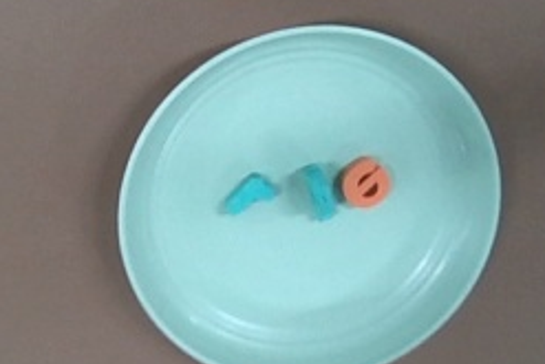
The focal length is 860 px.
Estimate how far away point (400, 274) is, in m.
0.476
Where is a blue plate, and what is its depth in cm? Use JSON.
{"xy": [281, 296], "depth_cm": 47.7}
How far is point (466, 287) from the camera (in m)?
0.461
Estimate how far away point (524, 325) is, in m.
0.505
